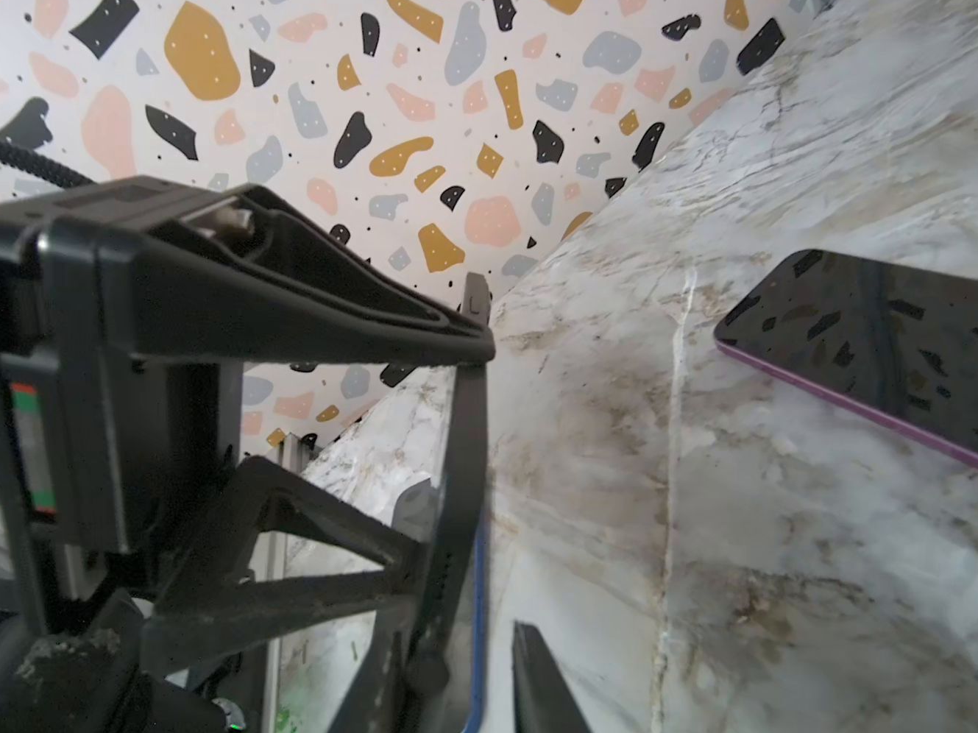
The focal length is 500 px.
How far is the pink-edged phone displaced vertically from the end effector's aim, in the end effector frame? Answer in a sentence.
The up/down offset of the pink-edged phone from the tool axis, in the end effector's frame, is 0.4 centimetres up.
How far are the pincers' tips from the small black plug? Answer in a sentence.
From the end effector fingertips to the small black plug it is 0.9 centimetres.
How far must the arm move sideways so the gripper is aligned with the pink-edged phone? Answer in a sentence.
Measured left/right from the fingertips, the pink-edged phone sits 18.5 centimetres to the right.
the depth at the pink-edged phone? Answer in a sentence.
The pink-edged phone has a depth from the camera of 18.6 centimetres.
